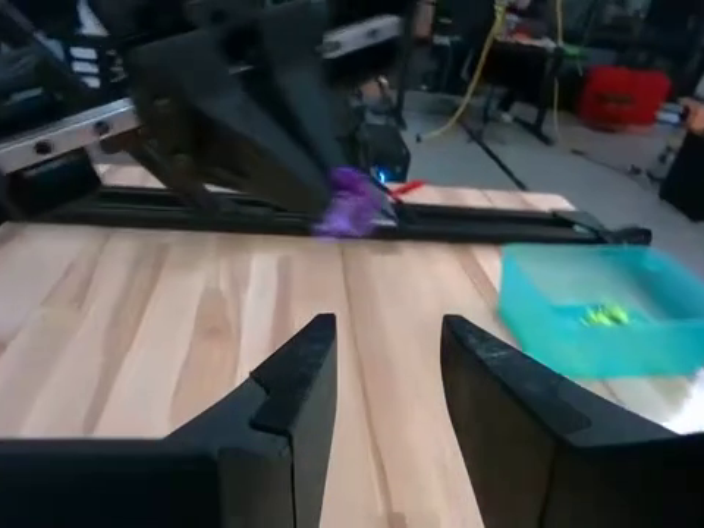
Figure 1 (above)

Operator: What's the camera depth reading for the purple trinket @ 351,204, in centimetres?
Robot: 14.8cm
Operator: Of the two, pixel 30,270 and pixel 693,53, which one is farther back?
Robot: pixel 693,53
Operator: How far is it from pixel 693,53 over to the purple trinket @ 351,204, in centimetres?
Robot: 525.1cm
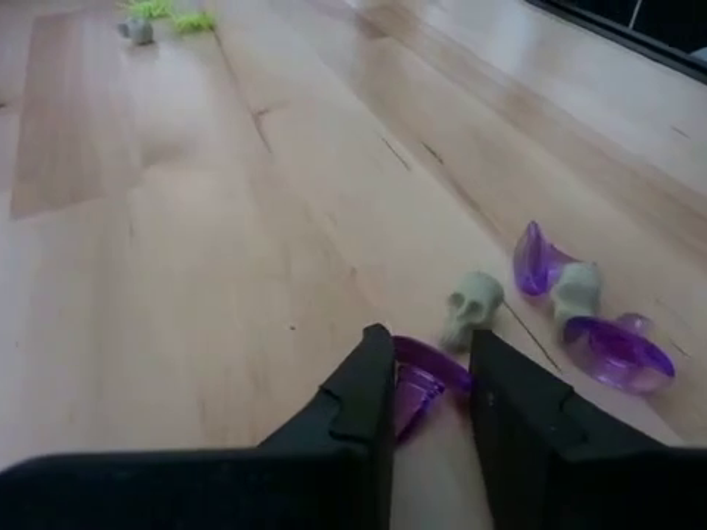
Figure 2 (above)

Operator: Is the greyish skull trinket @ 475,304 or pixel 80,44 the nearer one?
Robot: the greyish skull trinket @ 475,304
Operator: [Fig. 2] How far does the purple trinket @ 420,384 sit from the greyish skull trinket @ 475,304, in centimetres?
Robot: 2.4cm
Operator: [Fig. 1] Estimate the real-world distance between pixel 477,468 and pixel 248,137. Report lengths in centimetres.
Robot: 11.7cm
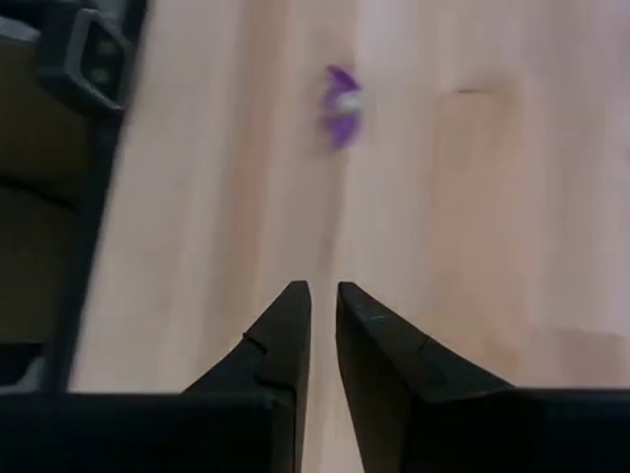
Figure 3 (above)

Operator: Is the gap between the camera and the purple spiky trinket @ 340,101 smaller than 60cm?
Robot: yep
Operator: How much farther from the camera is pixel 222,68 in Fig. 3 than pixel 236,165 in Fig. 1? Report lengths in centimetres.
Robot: 8.5cm
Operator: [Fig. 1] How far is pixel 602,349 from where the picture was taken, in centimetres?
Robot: 38.9cm
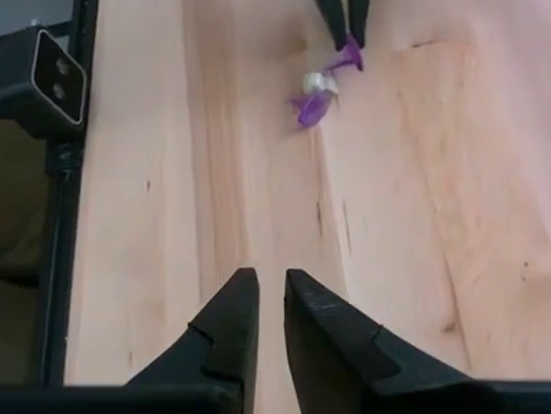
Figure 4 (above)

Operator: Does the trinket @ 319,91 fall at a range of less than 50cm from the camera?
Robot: yep
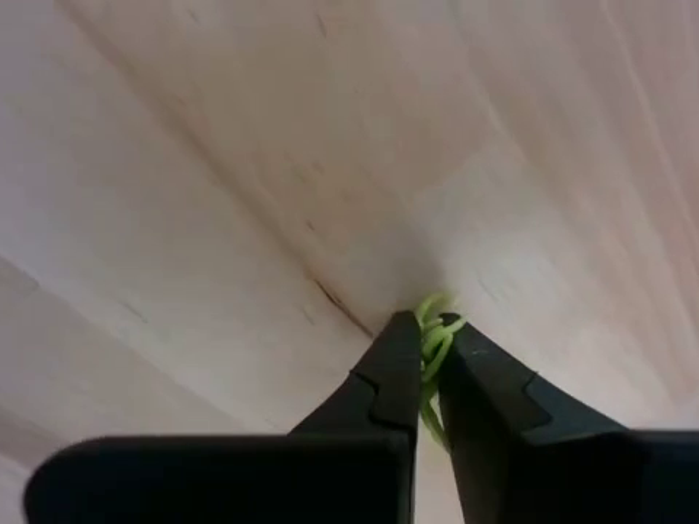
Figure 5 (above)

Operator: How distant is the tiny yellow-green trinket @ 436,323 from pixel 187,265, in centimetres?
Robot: 5.3cm
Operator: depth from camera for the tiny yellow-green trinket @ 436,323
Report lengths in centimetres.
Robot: 10.1cm
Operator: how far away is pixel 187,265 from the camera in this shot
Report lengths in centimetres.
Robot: 9.8cm
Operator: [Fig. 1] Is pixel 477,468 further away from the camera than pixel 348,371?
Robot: nope
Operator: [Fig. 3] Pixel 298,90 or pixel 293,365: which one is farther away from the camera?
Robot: pixel 298,90
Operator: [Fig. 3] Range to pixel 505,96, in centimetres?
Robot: 23.3cm
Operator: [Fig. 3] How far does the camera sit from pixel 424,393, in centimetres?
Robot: 6.0cm
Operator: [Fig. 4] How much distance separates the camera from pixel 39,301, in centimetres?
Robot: 22.3cm
